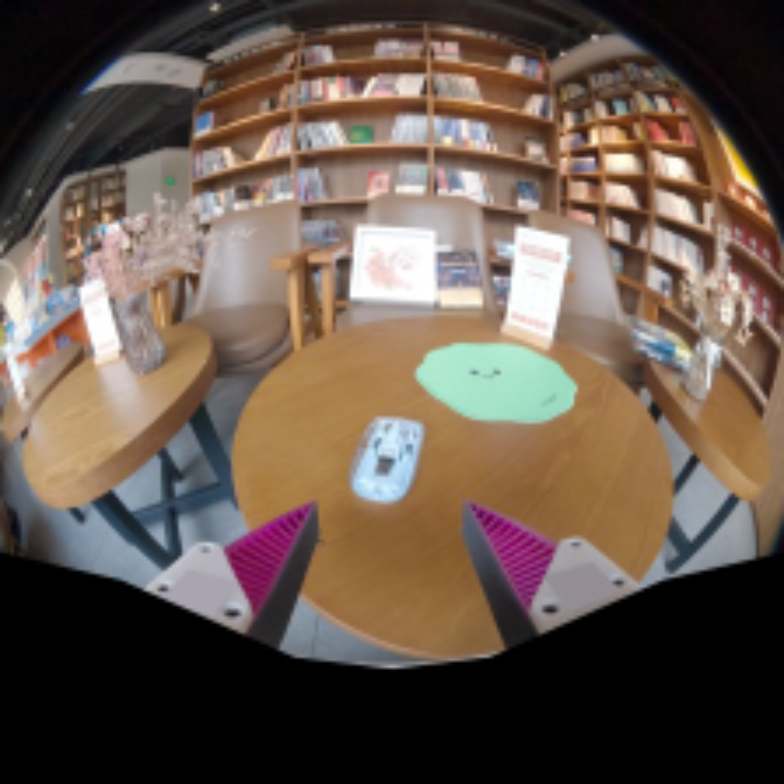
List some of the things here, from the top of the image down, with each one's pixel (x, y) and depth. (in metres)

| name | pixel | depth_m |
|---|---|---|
| book | [358, 134] | 1.543 |
| book | [376, 180] | 1.769 |
| book | [411, 180] | 1.598 |
| book | [526, 190] | 1.667 |
| brown leather chair | [456, 222] | 1.033 |
| white framed picture | [393, 264] | 1.014 |
| brown leather chair | [253, 267] | 1.065 |
| white sign with wooden base | [537, 267] | 0.488 |
| book | [460, 281] | 1.006 |
| book | [498, 281] | 1.833 |
| brown leather chair | [593, 320] | 1.015 |
| mint green mouse pad | [512, 383] | 0.430 |

